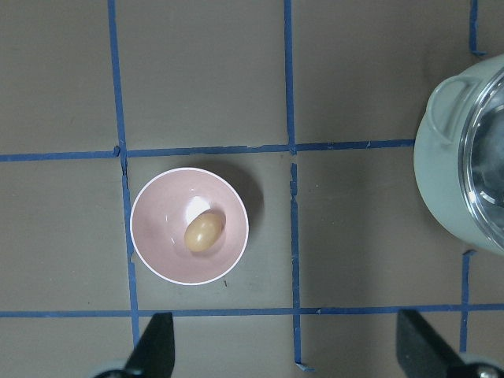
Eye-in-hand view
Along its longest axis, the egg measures 2.3 in.
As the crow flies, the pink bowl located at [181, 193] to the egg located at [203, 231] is 2.4 in.
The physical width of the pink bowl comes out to 5.8 in.
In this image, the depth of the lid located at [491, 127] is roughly 17.5 in.
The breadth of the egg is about 1.7 in.
